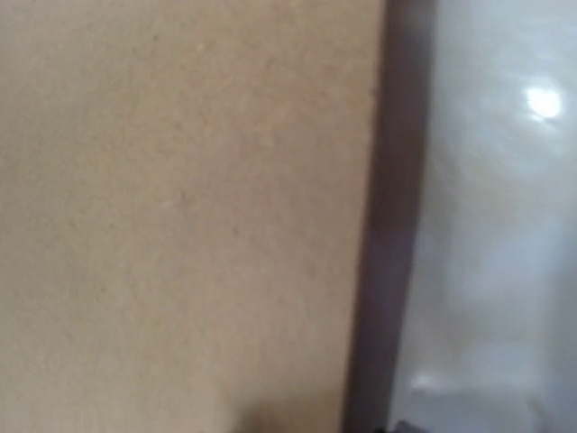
Q: What depth would a depth sensor at the camera report for the point at x=501, y=115?
A: ~0.082 m.
Q: How distant is the point at x=526, y=193 from the point at x=573, y=212?
A: ~0.010 m.
Q: Is the gap between the camera and the point at x=526, y=193 smaller than 0.04 m? Yes or no?
A: No.
Q: Not the pixel distance, the real one: how far is the point at x=501, y=115 from the point at x=401, y=134?
A: ~0.020 m.
Q: How far into the scene is the point at x=401, y=134, counting from the camera?
A: ~0.092 m.
